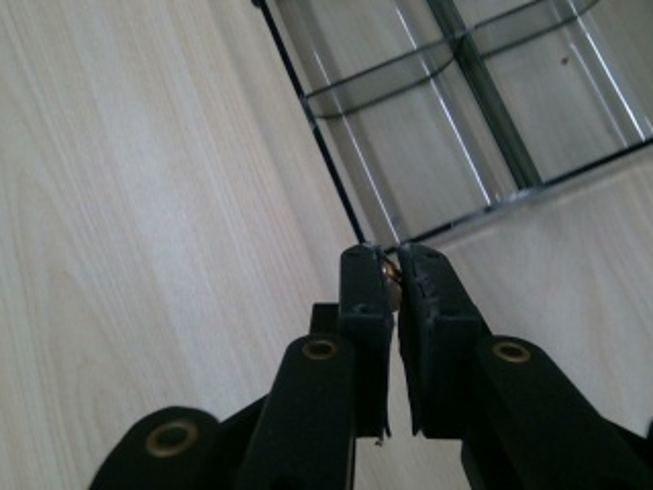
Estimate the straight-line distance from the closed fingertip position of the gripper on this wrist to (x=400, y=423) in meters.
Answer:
0.077

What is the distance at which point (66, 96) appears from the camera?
18.7cm

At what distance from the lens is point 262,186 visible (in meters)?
0.175

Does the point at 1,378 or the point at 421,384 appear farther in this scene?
the point at 1,378

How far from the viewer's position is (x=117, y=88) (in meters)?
0.185

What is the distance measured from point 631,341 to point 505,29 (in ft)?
0.421

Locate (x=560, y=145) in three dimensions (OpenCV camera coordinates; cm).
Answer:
(8.9, -3.8, 16.5)

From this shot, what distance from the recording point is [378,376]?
2.93 inches

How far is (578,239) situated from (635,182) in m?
0.031

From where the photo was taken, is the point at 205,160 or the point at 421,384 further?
the point at 205,160

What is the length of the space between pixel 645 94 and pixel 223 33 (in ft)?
0.554

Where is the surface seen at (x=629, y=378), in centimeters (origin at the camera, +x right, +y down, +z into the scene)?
(10.9, 4.8, 15.4)

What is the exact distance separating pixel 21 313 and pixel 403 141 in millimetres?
163

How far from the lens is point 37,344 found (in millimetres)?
175

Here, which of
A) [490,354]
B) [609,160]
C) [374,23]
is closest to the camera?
[490,354]

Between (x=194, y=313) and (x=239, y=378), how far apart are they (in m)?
0.030

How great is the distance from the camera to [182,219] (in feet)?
0.577

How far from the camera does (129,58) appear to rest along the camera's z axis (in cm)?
18.6

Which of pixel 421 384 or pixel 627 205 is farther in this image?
pixel 627 205

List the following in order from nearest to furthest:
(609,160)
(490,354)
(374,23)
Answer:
(490,354), (609,160), (374,23)

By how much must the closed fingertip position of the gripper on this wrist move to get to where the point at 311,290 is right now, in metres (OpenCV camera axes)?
(-0.019, 0.011, 0.056)

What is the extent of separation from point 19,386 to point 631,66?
266mm

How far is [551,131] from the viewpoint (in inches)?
6.54

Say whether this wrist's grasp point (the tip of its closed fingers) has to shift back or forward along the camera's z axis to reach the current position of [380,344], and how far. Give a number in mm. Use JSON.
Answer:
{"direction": "back", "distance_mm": 38}

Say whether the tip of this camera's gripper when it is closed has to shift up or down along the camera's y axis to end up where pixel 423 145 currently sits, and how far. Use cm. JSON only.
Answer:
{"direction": "up", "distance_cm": 4.5}

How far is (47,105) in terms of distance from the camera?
7.36 inches

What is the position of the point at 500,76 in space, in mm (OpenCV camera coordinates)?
(68, -66, 170)
